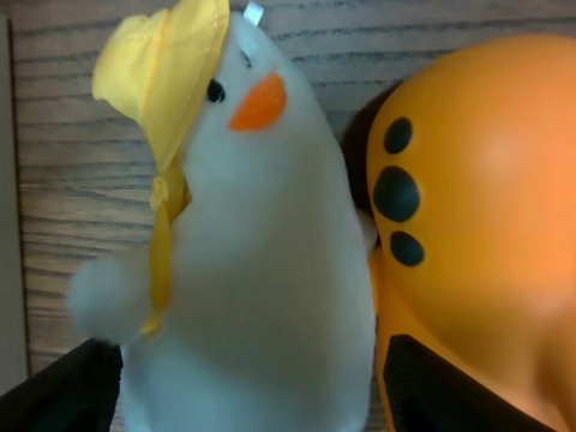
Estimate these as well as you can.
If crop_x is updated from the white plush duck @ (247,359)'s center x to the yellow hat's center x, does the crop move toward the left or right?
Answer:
Left.
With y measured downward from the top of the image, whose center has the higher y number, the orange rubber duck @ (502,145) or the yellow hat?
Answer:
The orange rubber duck.
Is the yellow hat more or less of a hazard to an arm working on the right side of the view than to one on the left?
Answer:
Less.
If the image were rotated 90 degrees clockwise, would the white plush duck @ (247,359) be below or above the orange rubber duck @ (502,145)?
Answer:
Above.
